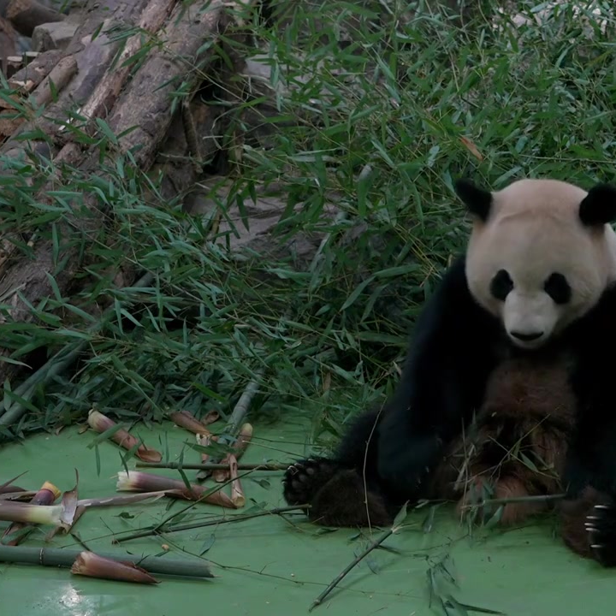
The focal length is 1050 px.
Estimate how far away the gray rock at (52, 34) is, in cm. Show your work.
Edge pixels: (31, 38), (76, 29)
True size ≈ 36.2 cm
Apparent size = √((76 − 31)² + (38 − 29)²) = 46 px
Distance = focal length × true size ÷ apparent size = 1050 × 36.2 ÷ 46 = 826.3 cm
